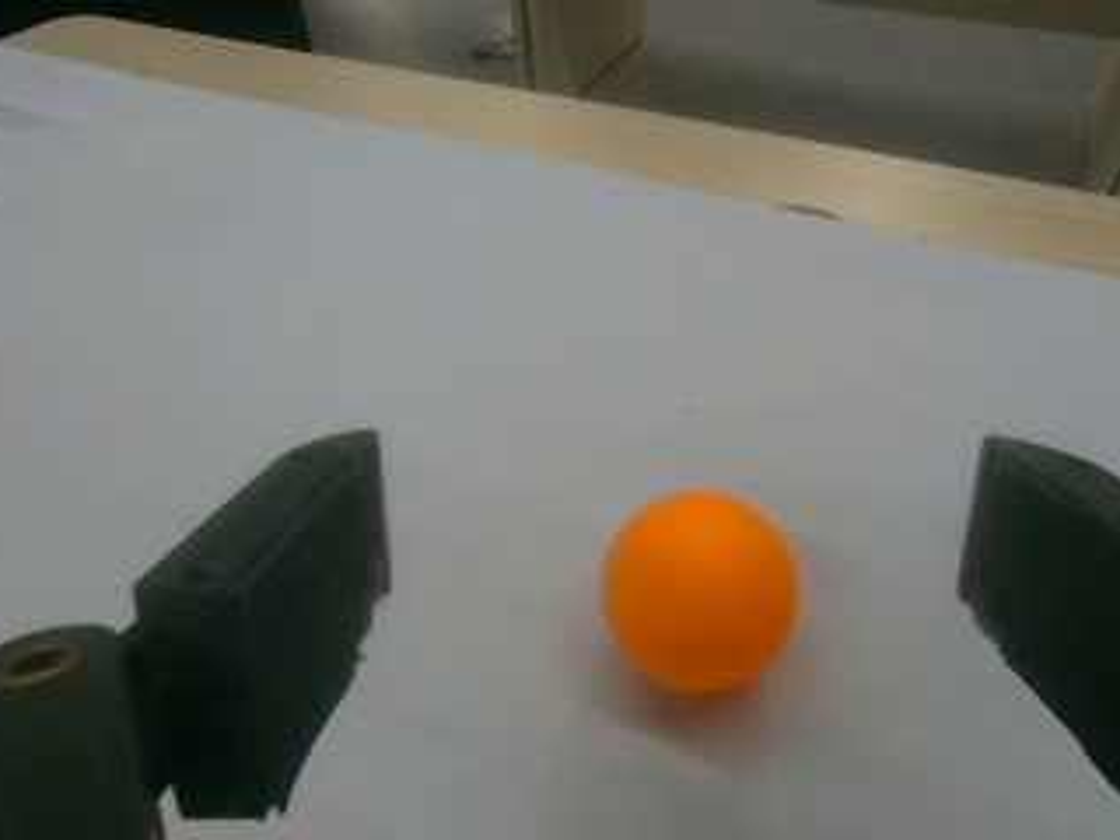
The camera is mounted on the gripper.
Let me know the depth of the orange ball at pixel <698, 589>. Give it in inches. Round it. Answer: around 6 in
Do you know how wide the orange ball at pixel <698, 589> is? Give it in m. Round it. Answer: around 0.04 m
